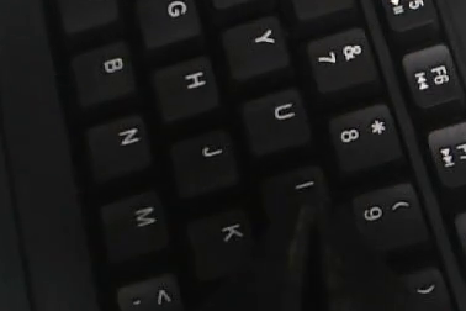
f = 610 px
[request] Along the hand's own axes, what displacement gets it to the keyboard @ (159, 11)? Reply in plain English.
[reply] The TCP reaches the keyboard @ (159, 11) after a tool-frame translation of 0.037m to the left, 0.043m up and 0.051m forward.
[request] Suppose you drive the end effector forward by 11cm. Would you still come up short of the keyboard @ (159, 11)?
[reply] nope
